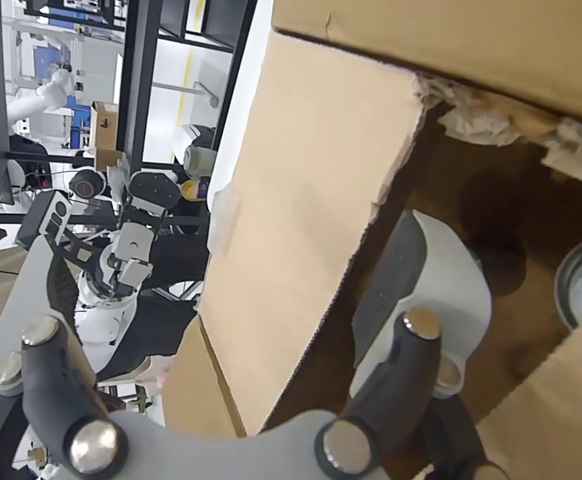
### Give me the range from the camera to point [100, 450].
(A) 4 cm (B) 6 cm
B

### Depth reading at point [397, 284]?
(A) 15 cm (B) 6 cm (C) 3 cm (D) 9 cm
D

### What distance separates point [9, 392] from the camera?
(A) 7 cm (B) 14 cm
A

